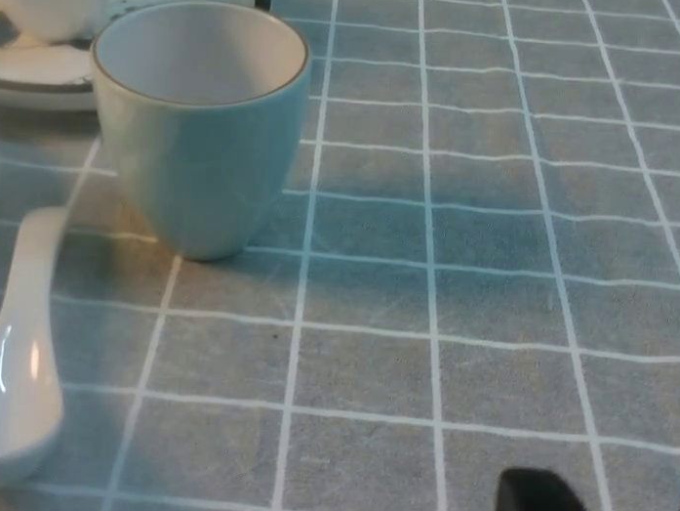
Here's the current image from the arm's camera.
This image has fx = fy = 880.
So is the spot at 74,395 further from the camera than 10 centimetres, would you say?
Yes

What is the depth value of the spot at 189,436? Don't use digits.
Twenty-seven centimetres

Which object lies further away from the lens, the spot at 368,104 or the spot at 385,288?
The spot at 368,104

Let me know the depth of the spot at 435,123. Don't use digits.
Forty-two centimetres

